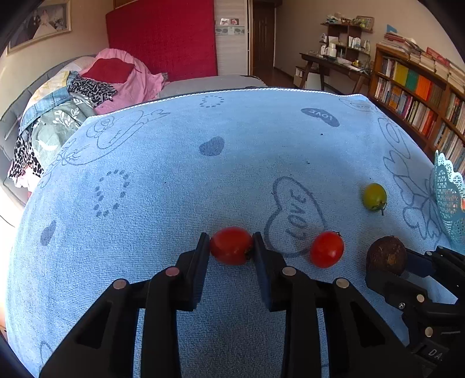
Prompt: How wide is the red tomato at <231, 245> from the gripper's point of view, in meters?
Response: Roughly 0.027 meters.

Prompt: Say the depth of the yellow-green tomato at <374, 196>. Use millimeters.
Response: It's about 134 millimeters away.

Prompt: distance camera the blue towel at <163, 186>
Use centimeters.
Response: Roughly 16.8 centimeters.

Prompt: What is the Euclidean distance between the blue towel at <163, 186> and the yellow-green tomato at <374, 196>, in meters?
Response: Just about 0.210 meters.

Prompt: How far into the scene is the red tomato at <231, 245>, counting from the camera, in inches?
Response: Around 4.2 inches.

